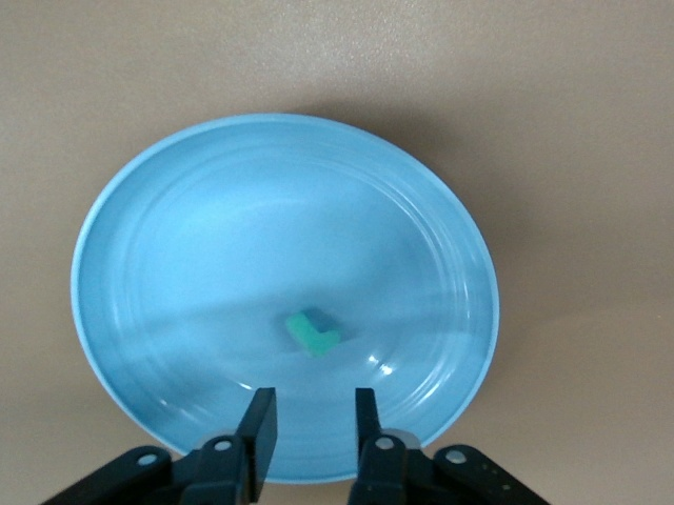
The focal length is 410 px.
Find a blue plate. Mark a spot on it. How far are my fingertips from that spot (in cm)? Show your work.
Where the fingertips would meet: pixel (314, 411), depth ≈ 16.4 cm
Blue plate: pixel (281, 251), depth ≈ 19.6 cm
Ahead = object depth - fingertip depth = 19.6 - 16.4 = 3.2 cm
Right of the fingertips ≈ -1.8 cm
Down from the fingertips ≈ -6.5 cm
Distance = sqrt(ahead^2 + right^2 + down^2) = sqrt(3.2^2 + (-1.8)^2 + (-6.5)^2) = 7.5 cm
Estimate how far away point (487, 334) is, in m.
0.189
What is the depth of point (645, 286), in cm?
20.6
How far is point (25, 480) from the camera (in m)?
0.262
